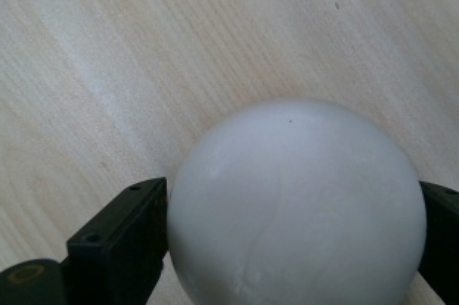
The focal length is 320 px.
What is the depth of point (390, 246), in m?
0.07
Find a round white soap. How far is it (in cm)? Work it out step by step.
Location: (297, 205)
Opposite edges: (168, 223), (424, 223)
Size in pixels = 424 - 168 = 256 px
Actual size ≈ 5.5 cm
Distance = focal length · actual size / size in pixels = 320 · 5.5 / 256 = 6.9 cm
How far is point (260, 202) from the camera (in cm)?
6.3
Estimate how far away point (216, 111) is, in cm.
10.8
